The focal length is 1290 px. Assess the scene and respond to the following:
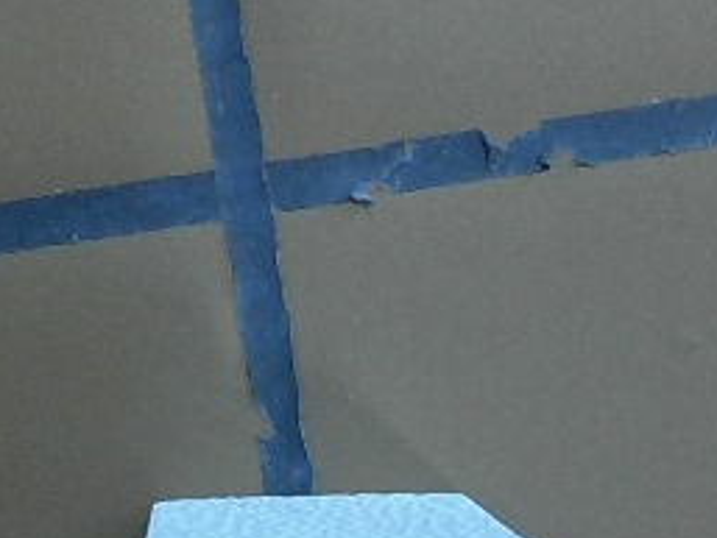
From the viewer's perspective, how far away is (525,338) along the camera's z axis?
0.26 m

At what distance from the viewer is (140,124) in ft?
0.83

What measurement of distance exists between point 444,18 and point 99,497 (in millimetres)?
117

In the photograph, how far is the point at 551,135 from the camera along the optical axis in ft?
0.86

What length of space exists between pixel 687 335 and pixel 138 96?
11.9 cm

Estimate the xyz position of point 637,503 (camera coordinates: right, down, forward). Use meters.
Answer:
(0.054, 0.046, 0.263)

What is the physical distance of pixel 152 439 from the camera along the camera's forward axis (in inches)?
9.93

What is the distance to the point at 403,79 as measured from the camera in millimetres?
259

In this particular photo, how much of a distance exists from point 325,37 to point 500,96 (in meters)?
0.04

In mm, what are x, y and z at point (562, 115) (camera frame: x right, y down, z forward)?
(40, -30, 263)

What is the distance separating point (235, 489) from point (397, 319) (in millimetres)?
46

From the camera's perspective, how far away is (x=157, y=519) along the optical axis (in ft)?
0.78

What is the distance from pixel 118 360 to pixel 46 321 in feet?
0.05

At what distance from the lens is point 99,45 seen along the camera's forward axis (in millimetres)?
252

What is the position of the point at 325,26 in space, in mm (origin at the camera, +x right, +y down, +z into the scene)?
(-7, -48, 258)

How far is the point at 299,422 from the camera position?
0.26 meters

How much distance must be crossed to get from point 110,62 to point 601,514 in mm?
132

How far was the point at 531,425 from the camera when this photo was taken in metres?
0.26
